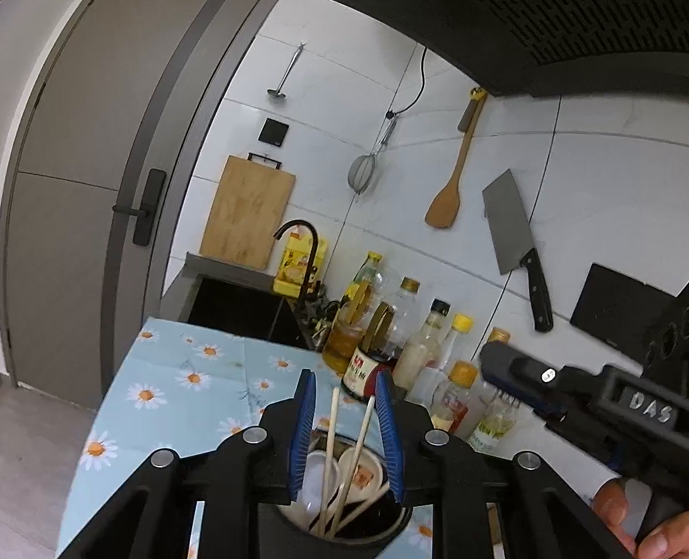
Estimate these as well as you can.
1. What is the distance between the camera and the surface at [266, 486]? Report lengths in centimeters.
6.3 cm.
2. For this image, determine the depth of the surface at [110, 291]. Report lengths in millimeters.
946 mm.
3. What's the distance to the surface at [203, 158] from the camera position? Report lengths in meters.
0.936 m.
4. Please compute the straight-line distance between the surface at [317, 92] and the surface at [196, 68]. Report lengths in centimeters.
47.1 cm.
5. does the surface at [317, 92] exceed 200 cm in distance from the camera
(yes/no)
No.
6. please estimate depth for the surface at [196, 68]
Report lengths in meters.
0.827 m.
